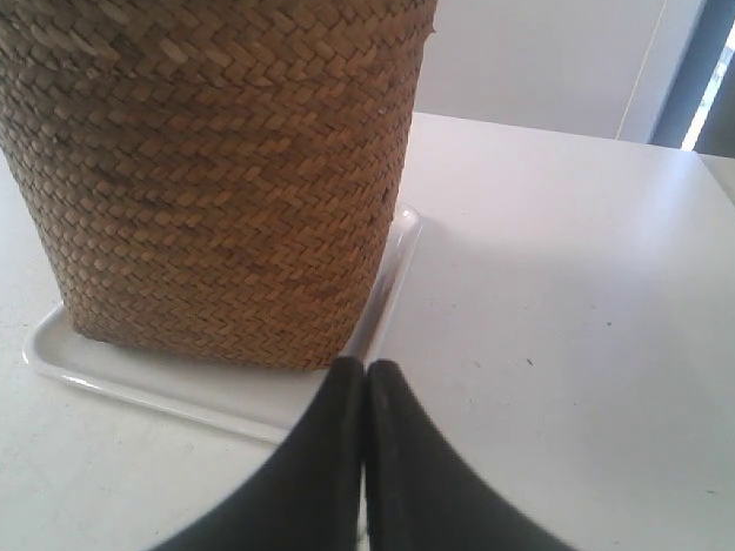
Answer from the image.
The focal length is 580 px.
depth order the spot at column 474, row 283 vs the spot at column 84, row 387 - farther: the spot at column 474, row 283
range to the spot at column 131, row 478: 0.279 m
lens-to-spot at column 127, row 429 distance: 0.301 m
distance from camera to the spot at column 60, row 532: 0.256 m
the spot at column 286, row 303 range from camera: 0.294 m
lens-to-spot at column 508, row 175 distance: 0.560 m
